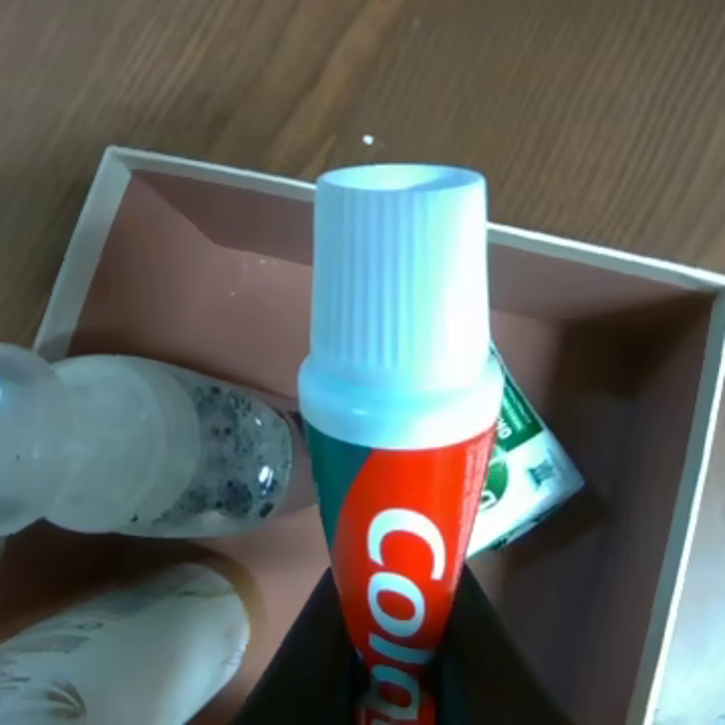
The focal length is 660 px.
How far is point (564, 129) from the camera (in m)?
0.28
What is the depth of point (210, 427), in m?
0.17
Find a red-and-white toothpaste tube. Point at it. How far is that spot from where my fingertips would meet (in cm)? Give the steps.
Where the fingertips would meet: at (372, 595), depth ~ 9.5 cm
Red-and-white toothpaste tube: at (399, 375), depth ~ 5.7 cm
Forward = object depth - fingertip depth = 5.7 - 9.5 = -3.8 cm
Right of the fingertips ~ 0.3 cm
Down from the fingertips ~ -3.3 cm
Total distance = sqrt(forward**2 + right**2 + down**2) = sqrt((-3.8)**2 + 0.3**2 + (-3.3)**2) = 5.0 cm
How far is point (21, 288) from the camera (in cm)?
30.0
